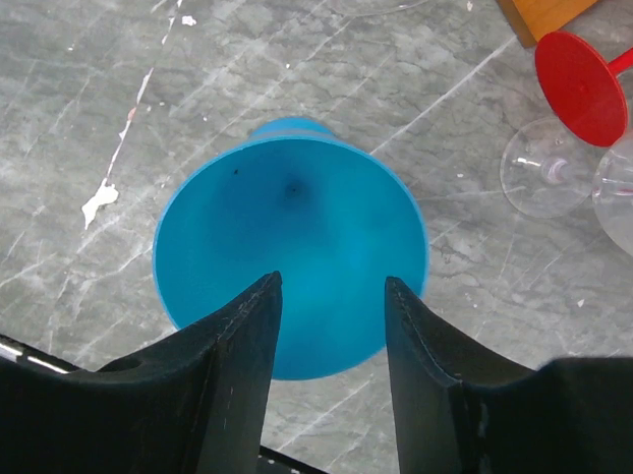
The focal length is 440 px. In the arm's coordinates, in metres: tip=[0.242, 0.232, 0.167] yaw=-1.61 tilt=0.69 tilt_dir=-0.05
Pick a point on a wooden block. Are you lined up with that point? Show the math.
Wooden block: pixel (538, 6)
Going straight down, the gripper lands at: (336, 237)
Gap right in the image ~ 0.121 m
Gap up in the image ~ 0.128 m
Image right, in the arm's axes = (cos(yaw), sin(yaw)) = (cos(-1.61), sin(-1.61)) = (-0.039, -0.999)
Image up, in the arm's axes = (-sin(yaw), cos(yaw)) = (0.999, -0.039)
Move = gap right * image right + gap up * image up = 0.121 * (-0.039, -0.999) + 0.128 * (0.999, -0.039) = (0.123, -0.126) m
Goal = tip + move = (0.242, 0.232) + (0.123, -0.126) = (0.365, 0.106) m
Distance to move = sqrt(0.123**2 + (-0.126)**2) = 0.176 m
Lined up (within 0.02 m)? 0.176 >= 0.02, so no
